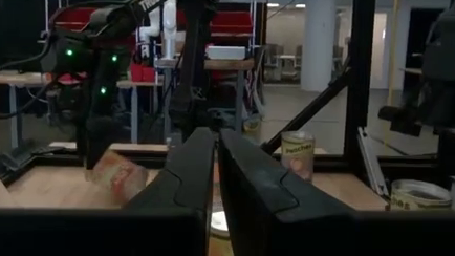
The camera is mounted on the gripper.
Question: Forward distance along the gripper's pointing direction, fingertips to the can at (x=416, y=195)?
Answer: 0.263 m

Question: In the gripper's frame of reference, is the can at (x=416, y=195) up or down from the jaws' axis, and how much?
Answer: Down by 0.221 m

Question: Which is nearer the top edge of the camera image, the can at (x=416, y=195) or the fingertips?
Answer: The fingertips

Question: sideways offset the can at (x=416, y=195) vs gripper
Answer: Right by 0.279 m

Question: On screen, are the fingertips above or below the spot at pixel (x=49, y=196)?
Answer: Above

